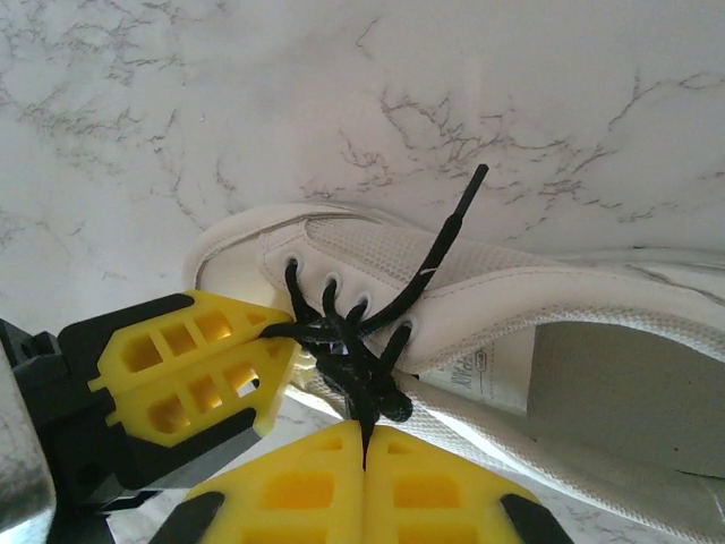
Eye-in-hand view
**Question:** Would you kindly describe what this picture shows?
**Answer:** Yellow and black grippers are handling the black laces of a white shoe on a marble-patterned surface.

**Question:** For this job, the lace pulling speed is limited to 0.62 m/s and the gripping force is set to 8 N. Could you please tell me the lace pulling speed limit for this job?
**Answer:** The lace pulling speed limit is 0.62 m/s.

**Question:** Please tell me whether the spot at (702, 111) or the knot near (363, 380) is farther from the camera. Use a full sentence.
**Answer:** Measured from the camera, the farther of the spot at (702, 111) and the knot near (363, 380) is the spot at (702, 111).

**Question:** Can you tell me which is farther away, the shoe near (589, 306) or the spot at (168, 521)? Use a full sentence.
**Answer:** Comparing the spot at (168, 521) and the shoe near (589, 306), the more distant object is the shoe near (589, 306).

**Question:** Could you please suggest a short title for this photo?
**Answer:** Robotic Shoelace Tying

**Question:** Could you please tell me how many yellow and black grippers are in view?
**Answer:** There are two yellow and black grippers in view.

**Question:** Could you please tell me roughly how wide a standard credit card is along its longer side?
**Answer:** A standard credit card is about 8.6 centimetres wide along its longer side.

